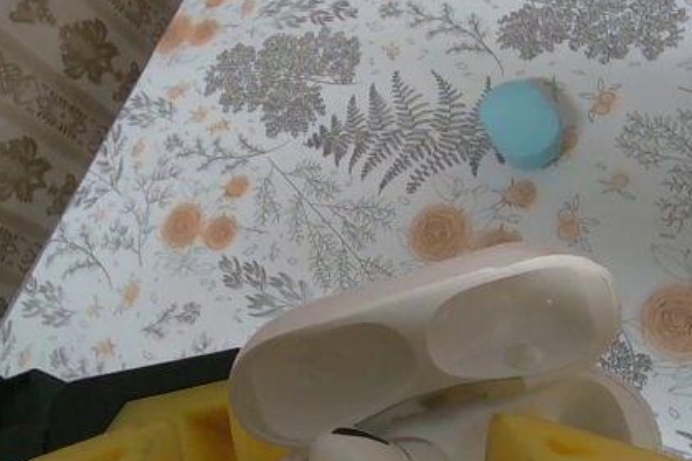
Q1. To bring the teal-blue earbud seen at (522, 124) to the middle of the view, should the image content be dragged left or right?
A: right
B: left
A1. B

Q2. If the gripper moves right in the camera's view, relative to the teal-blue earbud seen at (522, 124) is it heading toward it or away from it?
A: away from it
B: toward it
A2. B

